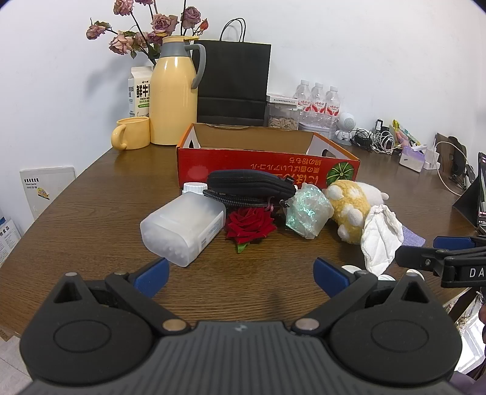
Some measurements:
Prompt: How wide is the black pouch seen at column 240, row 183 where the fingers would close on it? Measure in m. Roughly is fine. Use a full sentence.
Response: In reality, the black pouch seen at column 240, row 183 is 0.03 m wide.

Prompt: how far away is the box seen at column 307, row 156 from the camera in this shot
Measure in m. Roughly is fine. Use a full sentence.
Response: The box seen at column 307, row 156 appears at a camera distance of 0.36 m.

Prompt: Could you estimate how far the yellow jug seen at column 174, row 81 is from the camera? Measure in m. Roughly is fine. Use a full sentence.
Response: Along the camera's viewing axis, the yellow jug seen at column 174, row 81 is 0.51 m out.

